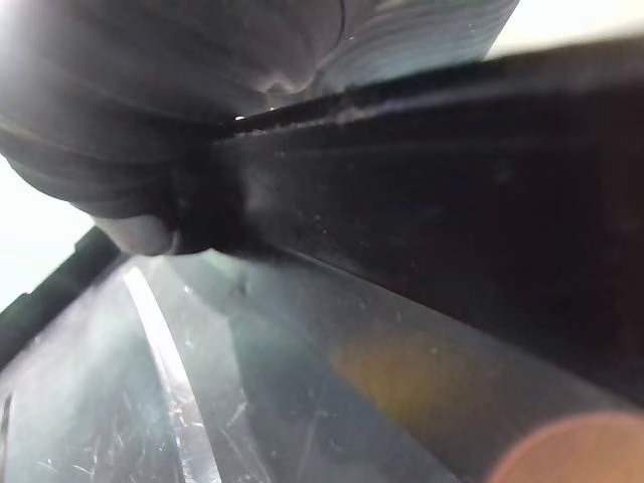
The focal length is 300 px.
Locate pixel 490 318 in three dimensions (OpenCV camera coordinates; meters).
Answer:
(0.036, 0.013, 0.062)

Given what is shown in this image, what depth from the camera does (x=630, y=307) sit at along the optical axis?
0.166ft

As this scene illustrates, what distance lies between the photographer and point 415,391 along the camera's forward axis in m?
0.073

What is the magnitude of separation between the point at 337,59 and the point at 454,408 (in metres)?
0.086

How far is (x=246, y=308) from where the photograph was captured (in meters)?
0.104

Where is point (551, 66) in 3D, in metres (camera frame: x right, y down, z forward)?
(0.026, -0.020, 0.033)

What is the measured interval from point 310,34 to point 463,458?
104 millimetres

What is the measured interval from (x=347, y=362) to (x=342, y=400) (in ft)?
0.037

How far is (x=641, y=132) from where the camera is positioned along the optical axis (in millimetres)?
32

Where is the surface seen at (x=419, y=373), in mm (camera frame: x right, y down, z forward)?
(25, 28, 73)

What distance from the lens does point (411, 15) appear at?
0.074m

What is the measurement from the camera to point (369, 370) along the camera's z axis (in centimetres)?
7.5

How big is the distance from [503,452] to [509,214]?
0.056 metres

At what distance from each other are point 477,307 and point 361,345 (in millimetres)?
28

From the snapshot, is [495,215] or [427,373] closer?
[495,215]

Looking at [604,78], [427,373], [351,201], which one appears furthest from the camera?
[427,373]

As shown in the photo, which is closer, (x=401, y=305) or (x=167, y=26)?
(x=167, y=26)

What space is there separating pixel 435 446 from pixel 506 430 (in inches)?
0.84

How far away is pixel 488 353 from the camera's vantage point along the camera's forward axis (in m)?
0.065

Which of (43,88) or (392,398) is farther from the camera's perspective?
(392,398)

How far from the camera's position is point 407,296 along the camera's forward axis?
64 mm

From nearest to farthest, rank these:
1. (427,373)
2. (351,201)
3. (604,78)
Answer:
(604,78), (351,201), (427,373)

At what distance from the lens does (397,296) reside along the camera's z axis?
2.67 inches
